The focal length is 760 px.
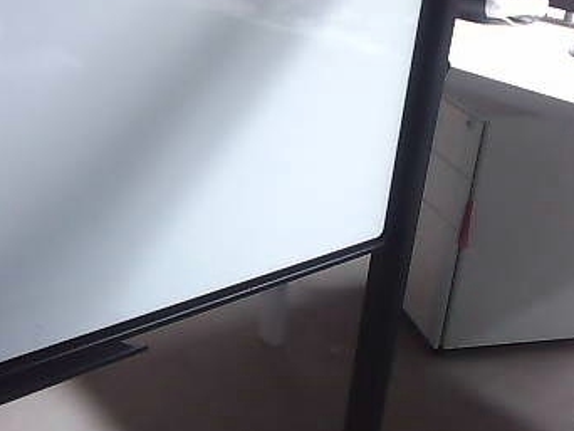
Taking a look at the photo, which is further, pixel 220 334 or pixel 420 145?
pixel 220 334

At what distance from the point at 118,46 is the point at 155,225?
13.6 cm

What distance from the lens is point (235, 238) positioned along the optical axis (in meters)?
0.627

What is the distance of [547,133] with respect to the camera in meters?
1.694

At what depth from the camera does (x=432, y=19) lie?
69.8cm

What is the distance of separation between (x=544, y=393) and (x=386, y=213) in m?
1.192

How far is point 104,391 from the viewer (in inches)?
63.90

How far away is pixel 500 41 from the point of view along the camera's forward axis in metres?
1.489

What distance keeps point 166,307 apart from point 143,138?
5.66 inches

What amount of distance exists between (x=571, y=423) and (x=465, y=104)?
74.5 centimetres

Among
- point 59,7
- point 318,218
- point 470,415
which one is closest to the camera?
point 59,7

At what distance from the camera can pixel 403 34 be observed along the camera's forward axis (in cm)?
68.7

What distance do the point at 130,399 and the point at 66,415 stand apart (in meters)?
0.132

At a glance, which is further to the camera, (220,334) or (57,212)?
(220,334)

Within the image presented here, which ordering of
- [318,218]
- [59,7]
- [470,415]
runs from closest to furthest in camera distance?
[59,7]
[318,218]
[470,415]

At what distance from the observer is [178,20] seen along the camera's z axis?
1.695 feet

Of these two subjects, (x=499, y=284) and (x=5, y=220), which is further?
(x=499, y=284)

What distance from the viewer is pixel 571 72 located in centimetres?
124.5

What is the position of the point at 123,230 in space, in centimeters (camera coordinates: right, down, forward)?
(-11.6, 1.1, 54.5)

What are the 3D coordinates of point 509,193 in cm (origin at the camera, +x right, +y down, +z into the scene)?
(50.9, -5.0, 173.4)

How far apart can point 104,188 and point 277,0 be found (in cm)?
18.9

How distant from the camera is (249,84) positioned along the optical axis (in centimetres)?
57.9

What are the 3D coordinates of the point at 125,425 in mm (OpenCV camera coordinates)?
(-326, 424, 1532)
